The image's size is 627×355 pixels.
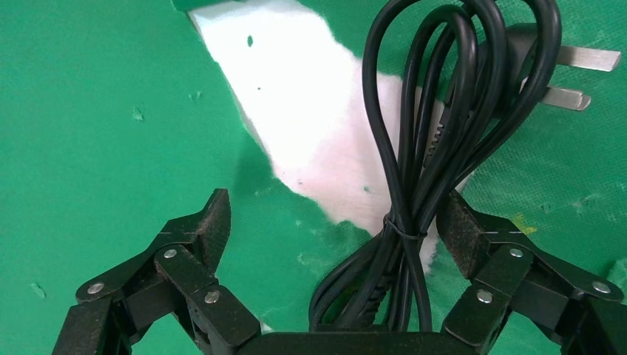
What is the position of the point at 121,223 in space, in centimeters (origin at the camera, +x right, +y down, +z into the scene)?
(-12.9, 2.8, 21.5)

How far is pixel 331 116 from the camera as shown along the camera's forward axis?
156 millimetres

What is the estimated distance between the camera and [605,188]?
5.12 inches

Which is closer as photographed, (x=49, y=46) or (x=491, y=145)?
(x=491, y=145)

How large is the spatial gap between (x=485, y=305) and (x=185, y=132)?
0.543ft

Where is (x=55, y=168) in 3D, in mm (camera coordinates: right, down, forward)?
(-178, -9, 218)

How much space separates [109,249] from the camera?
225 millimetres

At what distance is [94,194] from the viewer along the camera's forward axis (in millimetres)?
214

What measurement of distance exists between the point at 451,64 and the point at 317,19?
6.2 cm

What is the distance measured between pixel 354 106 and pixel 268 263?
0.101 m

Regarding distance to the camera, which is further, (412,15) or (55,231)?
(55,231)

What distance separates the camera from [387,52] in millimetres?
140

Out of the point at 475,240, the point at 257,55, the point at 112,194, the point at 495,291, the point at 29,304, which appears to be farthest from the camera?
the point at 29,304

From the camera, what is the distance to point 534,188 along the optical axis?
13.7 centimetres

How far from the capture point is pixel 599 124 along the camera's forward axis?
0.413 feet

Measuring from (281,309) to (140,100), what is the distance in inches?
5.83

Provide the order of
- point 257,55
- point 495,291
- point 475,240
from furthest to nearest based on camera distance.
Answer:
1. point 257,55
2. point 475,240
3. point 495,291

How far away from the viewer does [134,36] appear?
174 millimetres

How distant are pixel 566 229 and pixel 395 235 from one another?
0.238 feet

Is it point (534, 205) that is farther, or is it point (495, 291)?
point (534, 205)

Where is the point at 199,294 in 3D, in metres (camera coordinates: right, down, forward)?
(-0.031, 0.031, 0.087)

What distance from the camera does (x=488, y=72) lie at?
115mm

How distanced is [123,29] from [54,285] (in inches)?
8.29
